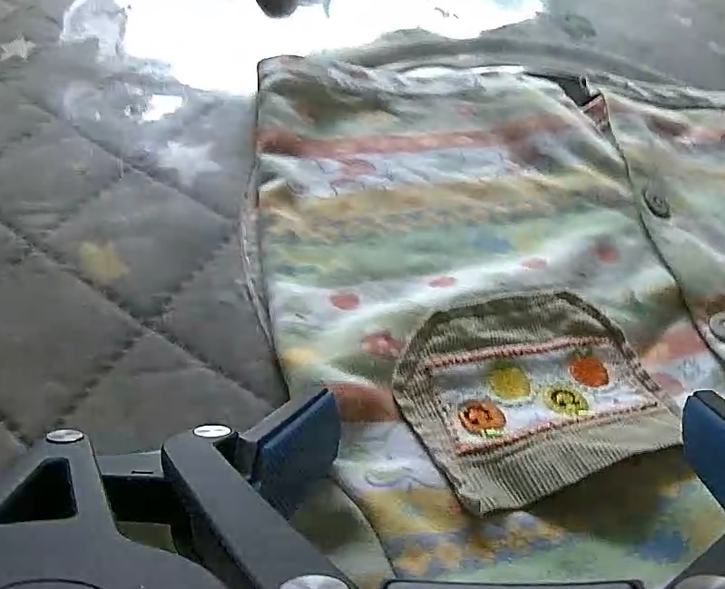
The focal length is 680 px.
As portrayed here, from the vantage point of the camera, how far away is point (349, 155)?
0.27m

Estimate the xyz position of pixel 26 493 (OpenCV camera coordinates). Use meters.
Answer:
(-0.048, 0.028, 0.084)

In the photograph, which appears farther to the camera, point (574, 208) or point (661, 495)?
point (574, 208)

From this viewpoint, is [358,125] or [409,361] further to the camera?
[358,125]

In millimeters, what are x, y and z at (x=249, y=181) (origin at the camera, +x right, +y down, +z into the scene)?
(-44, -41, 251)

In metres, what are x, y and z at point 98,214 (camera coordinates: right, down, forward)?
(-0.096, -0.026, 0.229)

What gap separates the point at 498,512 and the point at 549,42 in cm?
30.2

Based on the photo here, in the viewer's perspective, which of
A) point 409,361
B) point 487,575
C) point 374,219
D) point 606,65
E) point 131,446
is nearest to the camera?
point 487,575

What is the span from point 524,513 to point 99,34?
0.30m

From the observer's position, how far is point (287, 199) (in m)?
0.24

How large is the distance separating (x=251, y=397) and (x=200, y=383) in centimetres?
1.6

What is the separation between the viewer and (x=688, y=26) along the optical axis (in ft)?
1.44

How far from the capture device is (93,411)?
7.00 inches

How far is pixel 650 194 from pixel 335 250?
139 millimetres

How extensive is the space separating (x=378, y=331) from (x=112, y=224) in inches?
4.02

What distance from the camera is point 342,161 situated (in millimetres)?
265

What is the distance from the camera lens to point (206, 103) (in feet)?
0.93

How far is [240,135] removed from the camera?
0.27 m

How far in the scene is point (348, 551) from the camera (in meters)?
0.15

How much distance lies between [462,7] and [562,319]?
252 millimetres

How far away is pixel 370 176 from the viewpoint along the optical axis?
26.2cm

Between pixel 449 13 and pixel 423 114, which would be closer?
pixel 423 114

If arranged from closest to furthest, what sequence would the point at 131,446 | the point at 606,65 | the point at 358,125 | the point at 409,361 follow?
1. the point at 131,446
2. the point at 409,361
3. the point at 358,125
4. the point at 606,65
